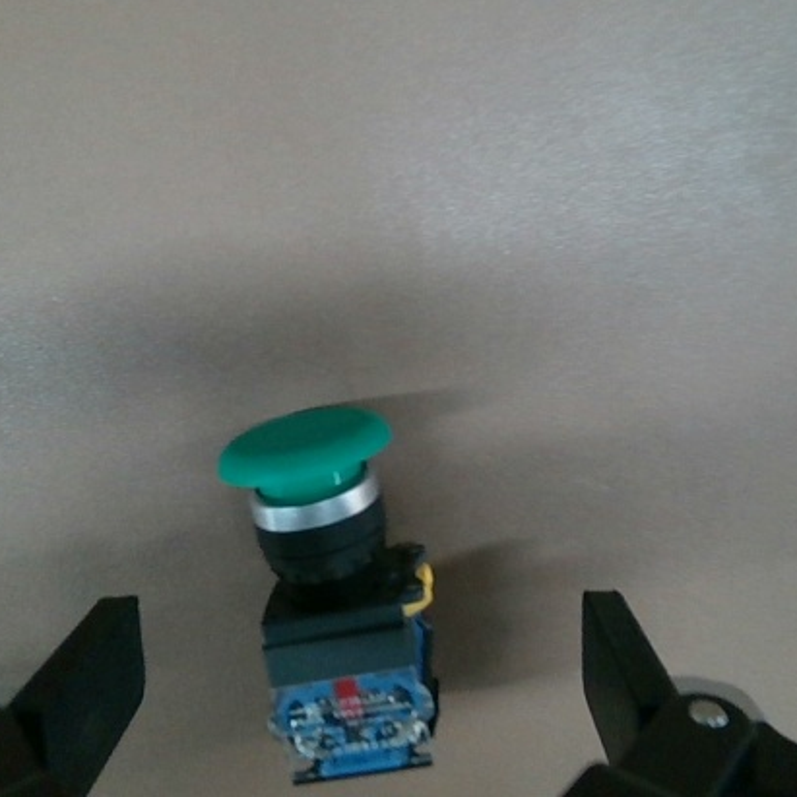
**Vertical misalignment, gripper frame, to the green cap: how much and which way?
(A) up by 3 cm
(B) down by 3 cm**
A

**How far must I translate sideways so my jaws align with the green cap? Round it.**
Left by 1 cm.

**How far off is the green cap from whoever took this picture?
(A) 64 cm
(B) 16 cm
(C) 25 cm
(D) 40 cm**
B

